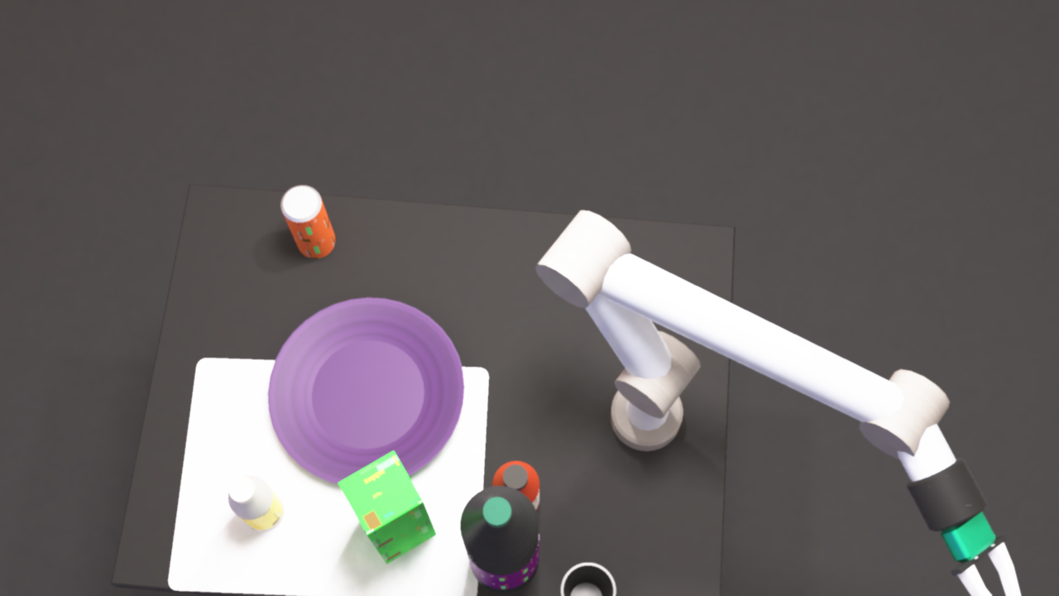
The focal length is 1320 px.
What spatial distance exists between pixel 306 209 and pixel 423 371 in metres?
0.264

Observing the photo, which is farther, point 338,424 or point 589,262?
point 338,424

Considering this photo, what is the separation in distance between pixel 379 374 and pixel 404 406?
56mm

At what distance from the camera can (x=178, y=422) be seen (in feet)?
5.760

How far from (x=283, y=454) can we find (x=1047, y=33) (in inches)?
79.20

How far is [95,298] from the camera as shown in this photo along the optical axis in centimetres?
268.9

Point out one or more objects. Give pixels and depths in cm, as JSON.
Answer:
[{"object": "plate", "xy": [366, 388], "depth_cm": 176.6}, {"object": "can", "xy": [308, 221], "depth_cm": 171.5}]

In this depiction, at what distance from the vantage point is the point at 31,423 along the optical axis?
259.9 cm

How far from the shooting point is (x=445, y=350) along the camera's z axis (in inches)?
69.59

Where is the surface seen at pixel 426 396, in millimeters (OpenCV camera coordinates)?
(-137, 131, 1760)

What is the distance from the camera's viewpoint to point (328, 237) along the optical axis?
1.798m

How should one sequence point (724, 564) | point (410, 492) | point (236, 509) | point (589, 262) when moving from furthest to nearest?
point (724, 564)
point (236, 509)
point (410, 492)
point (589, 262)

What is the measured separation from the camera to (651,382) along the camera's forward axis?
1.532 metres

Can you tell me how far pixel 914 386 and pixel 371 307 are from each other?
72.0 centimetres

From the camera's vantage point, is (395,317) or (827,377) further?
(395,317)

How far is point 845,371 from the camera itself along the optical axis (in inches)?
57.76

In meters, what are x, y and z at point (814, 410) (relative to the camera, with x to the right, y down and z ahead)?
(0.560, 0.220, 2.596)

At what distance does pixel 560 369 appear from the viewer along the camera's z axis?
177.7 cm
